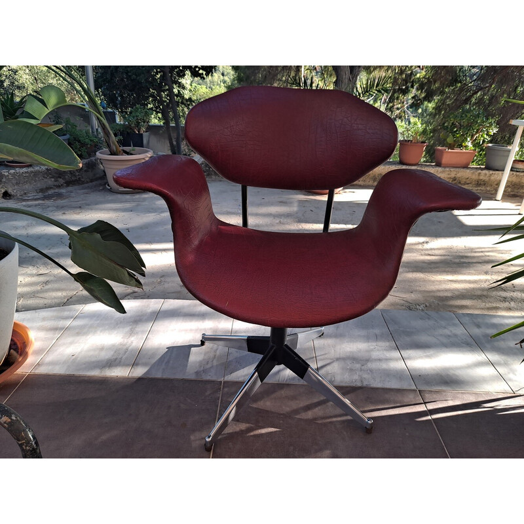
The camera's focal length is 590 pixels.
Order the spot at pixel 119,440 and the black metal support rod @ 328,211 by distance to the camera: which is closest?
The spot at pixel 119,440 is closer to the camera.
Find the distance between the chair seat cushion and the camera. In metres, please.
It's 1.32m away.
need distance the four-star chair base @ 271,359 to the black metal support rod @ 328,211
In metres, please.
Around 0.42m.
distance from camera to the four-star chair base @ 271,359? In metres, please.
It's about 1.48m away.
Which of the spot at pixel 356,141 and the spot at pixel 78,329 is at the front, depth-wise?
The spot at pixel 356,141 is the nearer one.
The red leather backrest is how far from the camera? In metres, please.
The red leather backrest sits about 1.49m away.
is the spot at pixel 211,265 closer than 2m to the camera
Yes.
